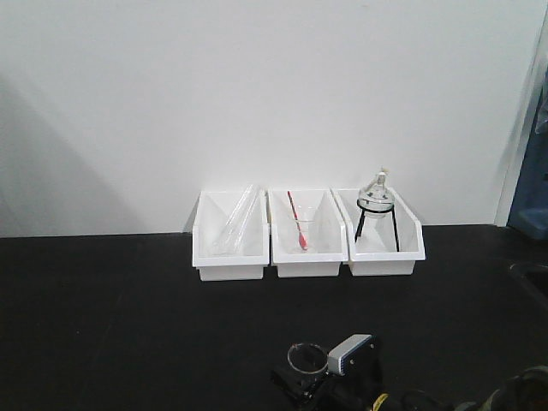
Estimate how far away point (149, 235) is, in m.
1.060
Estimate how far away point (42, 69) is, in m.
0.890
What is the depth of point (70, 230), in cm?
105.2
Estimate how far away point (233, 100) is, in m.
0.943
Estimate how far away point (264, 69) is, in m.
0.920
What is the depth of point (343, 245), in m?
0.870
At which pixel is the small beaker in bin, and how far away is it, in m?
(307, 229), 0.998 m
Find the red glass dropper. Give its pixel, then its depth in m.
(302, 241), 0.988 m
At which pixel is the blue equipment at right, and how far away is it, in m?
(528, 213), 1.055 m
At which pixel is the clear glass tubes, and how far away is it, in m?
(228, 239), 1.011 m
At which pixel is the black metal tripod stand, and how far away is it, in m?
(361, 218), 1.050 m
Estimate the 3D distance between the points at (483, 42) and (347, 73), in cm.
30.4
